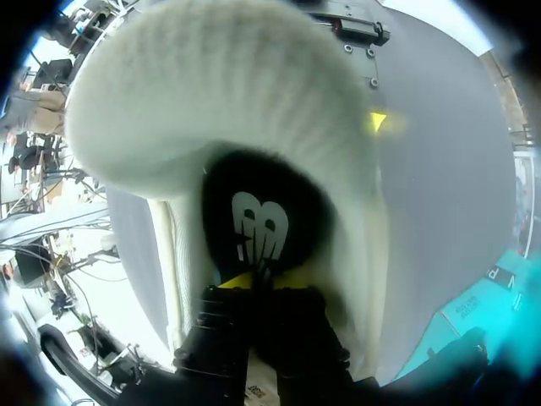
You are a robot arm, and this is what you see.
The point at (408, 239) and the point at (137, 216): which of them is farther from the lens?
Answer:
point at (137, 216)
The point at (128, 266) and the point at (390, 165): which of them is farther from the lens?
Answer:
point at (128, 266)
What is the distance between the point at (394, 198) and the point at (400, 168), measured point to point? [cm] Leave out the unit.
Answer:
2.2
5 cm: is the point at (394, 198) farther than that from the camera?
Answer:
yes
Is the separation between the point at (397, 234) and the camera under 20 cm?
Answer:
yes
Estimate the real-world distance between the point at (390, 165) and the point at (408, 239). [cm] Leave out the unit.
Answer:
6.7
